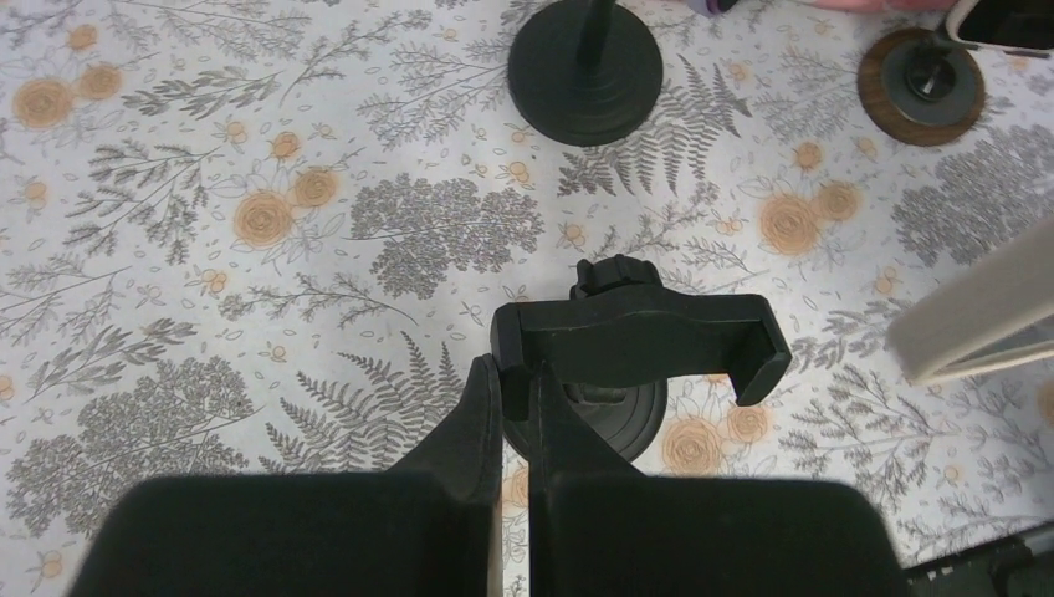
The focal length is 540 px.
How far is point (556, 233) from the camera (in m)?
0.368
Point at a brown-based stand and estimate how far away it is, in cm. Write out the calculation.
Location: (920, 118)
Opposite edges: (863, 57), (976, 120)
Span in the image = sqrt((976 - 863)**2 + (120 - 57)**2) = 129 px
Real span ~ 9.3 cm
Distance = focal length * real span / span in the image = 540 * 9.3 / 129 = 38.9 cm
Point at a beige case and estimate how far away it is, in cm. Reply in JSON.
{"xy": [975, 330], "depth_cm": 8.5}
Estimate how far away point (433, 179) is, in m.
0.373
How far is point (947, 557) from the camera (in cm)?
33.8
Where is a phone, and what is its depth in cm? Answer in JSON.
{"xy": [1008, 25], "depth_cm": 31.9}
